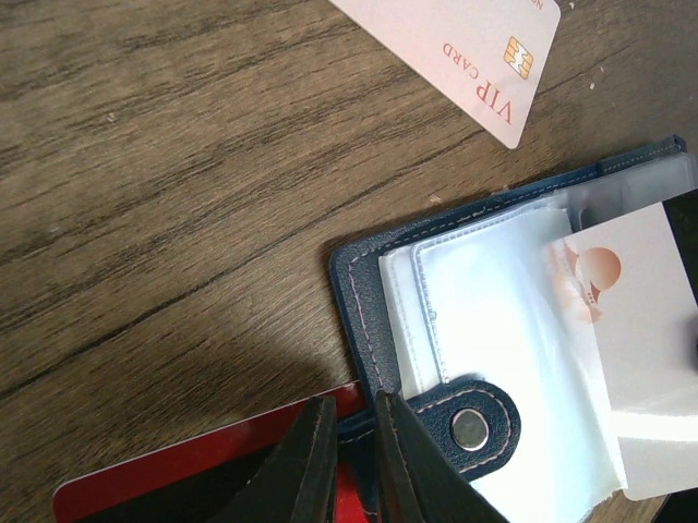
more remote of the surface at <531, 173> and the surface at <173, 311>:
the surface at <531, 173>
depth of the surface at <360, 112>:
10.4 centimetres
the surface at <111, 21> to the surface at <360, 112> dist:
5.4 centimetres
